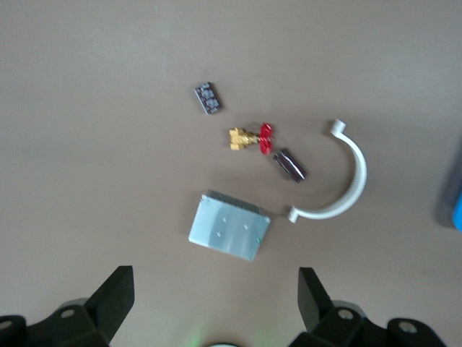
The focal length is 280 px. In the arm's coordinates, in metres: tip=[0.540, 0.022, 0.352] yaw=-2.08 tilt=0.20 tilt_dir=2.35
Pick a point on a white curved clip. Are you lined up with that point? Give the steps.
White curved clip: at (354, 193)
Where the gripper would land: (238, 155)
Gap right in the image ~ 0.207 m
Gap up in the image ~ -0.068 m
Image right, in the arm's axes = (cos(yaw), sin(yaw)) = (cos(-2.08), sin(-2.08)) = (-0.487, -0.873)
Image up, in the arm's axes = (-sin(yaw), cos(yaw)) = (0.873, -0.487)
Move = gap right * image right + gap up * image up = 0.207 * (-0.487, -0.873) + (-0.068) * (0.873, -0.487) = (-0.160, -0.148) m
Goal = tip + move = (0.540, 0.022) + (-0.160, -0.148) = (0.380, -0.126) m
Distance to move = sqrt((-0.160)**2 + (-0.148)**2) = 0.218 m
Lined up (within 0.02 m)? 0.218 >= 0.02, so no
